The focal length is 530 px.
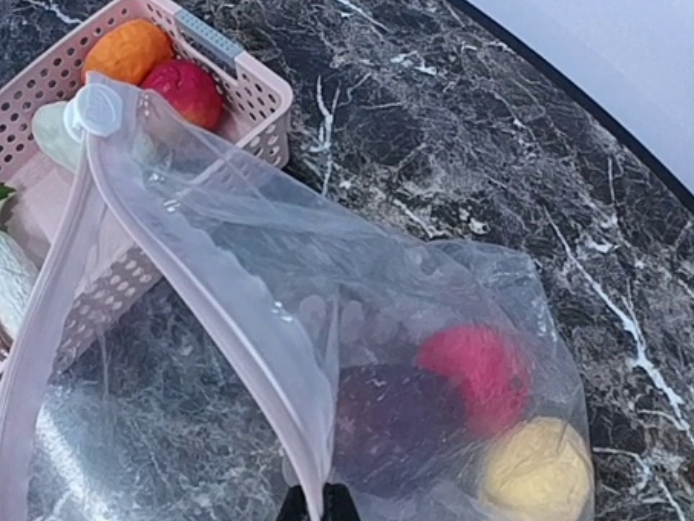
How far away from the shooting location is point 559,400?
1.107 feet

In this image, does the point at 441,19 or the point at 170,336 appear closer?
the point at 170,336

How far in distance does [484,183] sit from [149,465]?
336mm

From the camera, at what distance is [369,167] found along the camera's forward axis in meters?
0.419

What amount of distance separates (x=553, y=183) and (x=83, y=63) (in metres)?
0.419

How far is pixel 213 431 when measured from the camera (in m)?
0.348

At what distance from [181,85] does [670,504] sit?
0.498 metres

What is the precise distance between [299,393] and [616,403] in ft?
1.142

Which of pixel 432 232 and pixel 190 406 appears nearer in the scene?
pixel 190 406

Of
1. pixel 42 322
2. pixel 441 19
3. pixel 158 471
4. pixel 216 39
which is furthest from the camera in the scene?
pixel 441 19

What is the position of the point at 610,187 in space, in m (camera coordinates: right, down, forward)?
(0.229, -0.061, 0.414)

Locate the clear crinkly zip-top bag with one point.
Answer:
(438, 316)

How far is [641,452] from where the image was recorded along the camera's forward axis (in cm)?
33.9

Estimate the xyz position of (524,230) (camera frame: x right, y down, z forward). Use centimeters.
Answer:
(14.1, -2.3, 40.0)

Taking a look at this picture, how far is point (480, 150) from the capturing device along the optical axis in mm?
425

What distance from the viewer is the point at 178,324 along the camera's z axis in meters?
0.374

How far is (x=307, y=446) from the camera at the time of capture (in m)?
0.088

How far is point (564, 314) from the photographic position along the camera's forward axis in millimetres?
377
